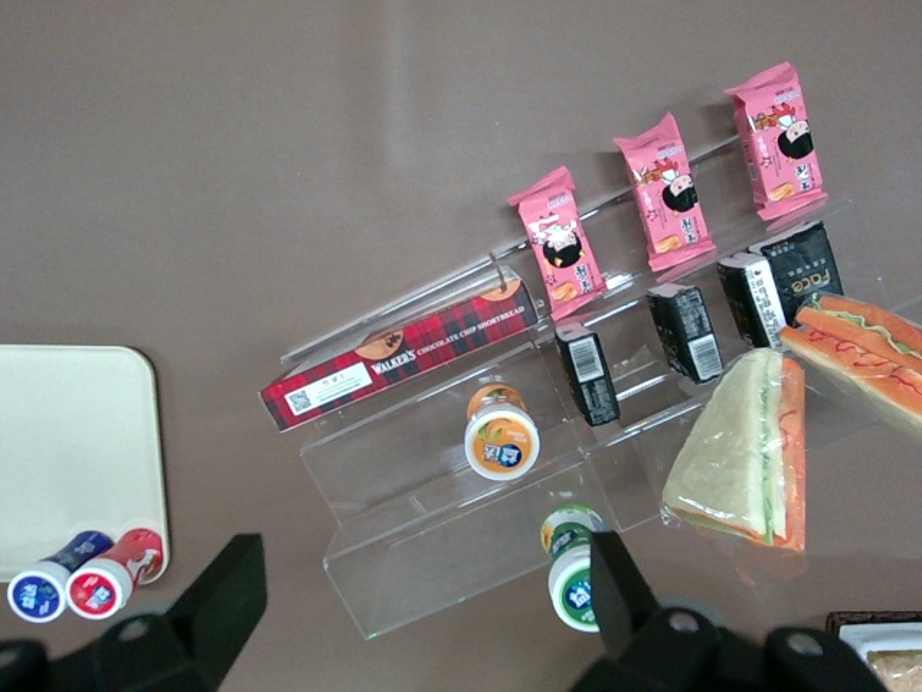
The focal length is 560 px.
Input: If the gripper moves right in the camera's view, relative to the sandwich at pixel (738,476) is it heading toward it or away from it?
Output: Toward it
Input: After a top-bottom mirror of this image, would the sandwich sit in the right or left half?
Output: Right
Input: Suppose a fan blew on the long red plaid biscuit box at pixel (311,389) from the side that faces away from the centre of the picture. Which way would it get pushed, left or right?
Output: Right
